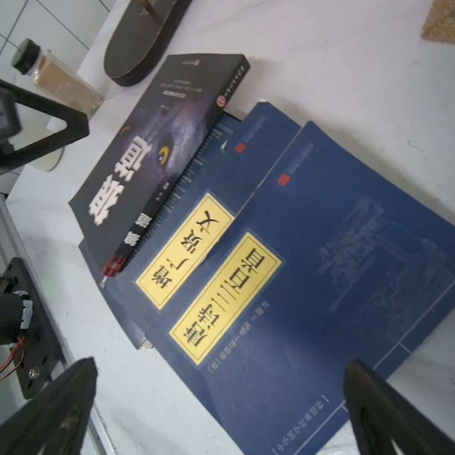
If you rotated this photo by 180 degrees, would the blue book located at (334, 273) be the lower of the two, compared with the dark book located at (121, 195)? No
If this photo were rotated 90 degrees clockwise, would the blue book located at (334, 273) end up nearer the bottom or top? Bottom
Does the blue book located at (334, 273) fall short of being as far from the camera as the dark book located at (121, 195)? Yes
Looking from the camera, on which side of the dark book located at (121, 195) would you fail to find the blue book located at (334, 273), right or left? Left
Would the dark book located at (121, 195) have a bigger row number than the blue book located at (334, 273) in an image array where row 0 is the top? No
